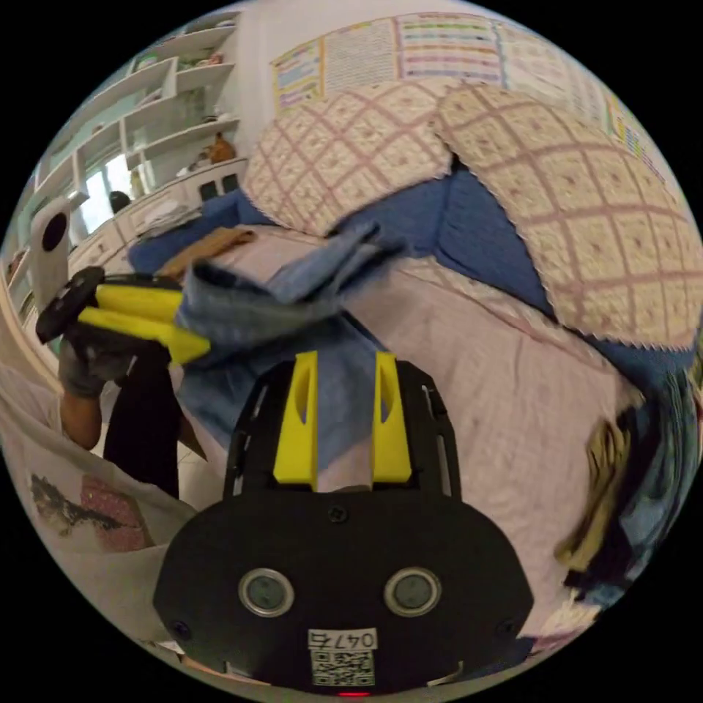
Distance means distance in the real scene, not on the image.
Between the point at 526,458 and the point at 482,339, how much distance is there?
0.676ft

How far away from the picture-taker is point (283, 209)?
1.996 ft

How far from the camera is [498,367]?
28.4 cm

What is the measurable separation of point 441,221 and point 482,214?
120 millimetres

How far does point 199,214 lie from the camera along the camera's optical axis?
0.677m

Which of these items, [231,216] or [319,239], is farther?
[231,216]

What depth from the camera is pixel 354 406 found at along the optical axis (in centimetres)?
24.9

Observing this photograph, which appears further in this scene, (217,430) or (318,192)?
(318,192)

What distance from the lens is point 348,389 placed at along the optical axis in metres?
0.262

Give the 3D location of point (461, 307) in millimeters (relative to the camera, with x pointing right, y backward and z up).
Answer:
(209, -365, 94)

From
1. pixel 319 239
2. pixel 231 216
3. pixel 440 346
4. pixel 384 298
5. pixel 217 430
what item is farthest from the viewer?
pixel 231 216

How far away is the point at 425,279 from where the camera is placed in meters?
0.436

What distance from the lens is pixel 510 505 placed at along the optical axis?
165 mm

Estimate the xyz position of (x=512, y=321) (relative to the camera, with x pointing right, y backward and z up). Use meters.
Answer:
(0.305, -0.325, 0.066)

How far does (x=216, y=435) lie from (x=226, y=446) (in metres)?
0.025

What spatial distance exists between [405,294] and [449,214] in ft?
0.843

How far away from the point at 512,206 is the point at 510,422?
408mm

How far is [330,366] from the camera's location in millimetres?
281

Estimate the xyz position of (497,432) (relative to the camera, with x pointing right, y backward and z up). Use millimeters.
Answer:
(190, -225, -102)

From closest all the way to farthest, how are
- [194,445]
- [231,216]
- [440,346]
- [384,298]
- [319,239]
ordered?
[440,346] < [384,298] < [194,445] < [319,239] < [231,216]

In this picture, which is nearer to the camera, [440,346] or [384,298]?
[440,346]

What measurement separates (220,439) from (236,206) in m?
1.116

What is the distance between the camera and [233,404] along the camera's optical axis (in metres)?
0.254
